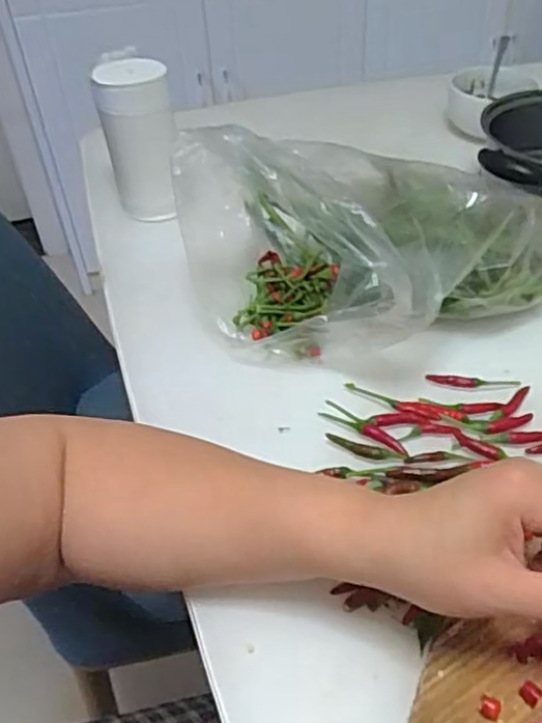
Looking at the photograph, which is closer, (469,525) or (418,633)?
(469,525)

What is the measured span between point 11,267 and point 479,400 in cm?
56.0

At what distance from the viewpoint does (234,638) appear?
14.72 inches

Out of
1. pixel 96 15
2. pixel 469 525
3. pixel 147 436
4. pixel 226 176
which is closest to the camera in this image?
pixel 469 525

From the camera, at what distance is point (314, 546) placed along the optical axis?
1.084 feet

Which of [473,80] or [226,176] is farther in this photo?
[473,80]

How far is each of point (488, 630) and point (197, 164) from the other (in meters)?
0.39

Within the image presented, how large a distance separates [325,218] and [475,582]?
26.0cm

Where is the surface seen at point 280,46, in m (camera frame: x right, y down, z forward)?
(0.031, -0.727, 1.672)

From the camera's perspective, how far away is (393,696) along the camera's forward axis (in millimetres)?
342

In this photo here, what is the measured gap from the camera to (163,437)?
0.41 meters

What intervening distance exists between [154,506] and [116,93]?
0.42 m

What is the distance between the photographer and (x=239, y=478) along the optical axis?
0.37 metres

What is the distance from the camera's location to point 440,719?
12.51 inches

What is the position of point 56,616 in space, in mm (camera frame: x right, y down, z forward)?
(-216, 263, 698)

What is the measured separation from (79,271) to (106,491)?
1.66 meters

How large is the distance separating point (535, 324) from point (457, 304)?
0.08 m

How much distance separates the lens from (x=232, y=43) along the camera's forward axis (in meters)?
1.66

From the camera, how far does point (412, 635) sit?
1.191 feet

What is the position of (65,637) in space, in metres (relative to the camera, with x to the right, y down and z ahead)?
(-0.212, 0.291, 0.713)

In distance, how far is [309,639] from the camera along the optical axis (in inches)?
14.62

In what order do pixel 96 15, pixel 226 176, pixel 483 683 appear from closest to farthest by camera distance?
pixel 483 683 < pixel 226 176 < pixel 96 15

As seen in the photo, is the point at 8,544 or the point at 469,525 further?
the point at 8,544
